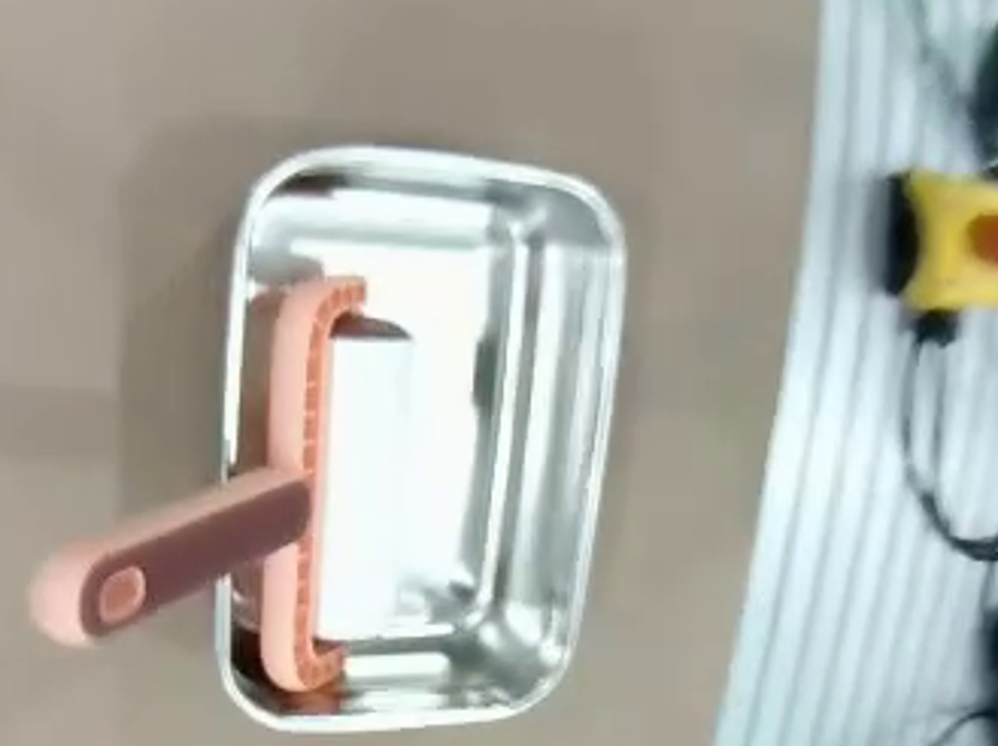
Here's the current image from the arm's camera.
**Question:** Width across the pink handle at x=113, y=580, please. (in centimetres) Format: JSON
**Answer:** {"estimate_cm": 2.2}

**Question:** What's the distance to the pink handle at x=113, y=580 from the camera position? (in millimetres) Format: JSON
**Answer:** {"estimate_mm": 245}

